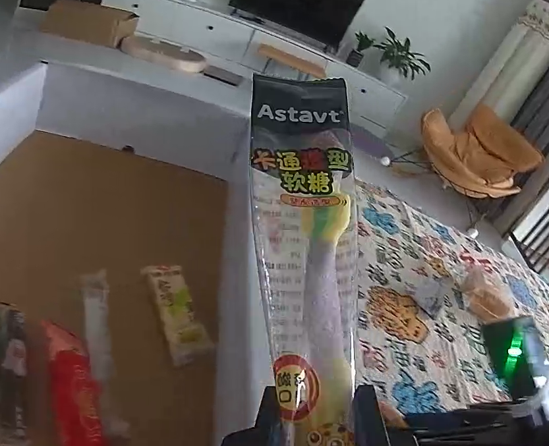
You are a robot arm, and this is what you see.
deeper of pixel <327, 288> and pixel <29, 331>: pixel <29, 331>
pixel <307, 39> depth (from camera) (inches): 113
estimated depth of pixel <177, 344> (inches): 13
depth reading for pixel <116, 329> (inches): 12
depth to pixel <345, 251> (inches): 5
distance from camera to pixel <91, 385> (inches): 10
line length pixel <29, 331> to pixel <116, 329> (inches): 3
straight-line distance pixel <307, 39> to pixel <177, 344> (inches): 117
